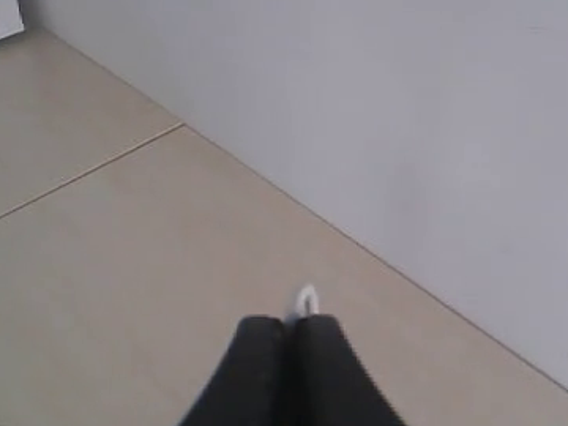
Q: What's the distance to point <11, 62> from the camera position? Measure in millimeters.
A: approximately 1258 millimeters
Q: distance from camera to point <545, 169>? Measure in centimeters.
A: approximately 65.0 centimeters
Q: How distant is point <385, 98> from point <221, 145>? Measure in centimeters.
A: approximately 37.1 centimeters
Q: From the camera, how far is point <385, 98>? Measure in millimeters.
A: approximately 755 millimeters
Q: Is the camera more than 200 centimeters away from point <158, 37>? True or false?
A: false
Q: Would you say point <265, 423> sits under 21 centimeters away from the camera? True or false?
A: true
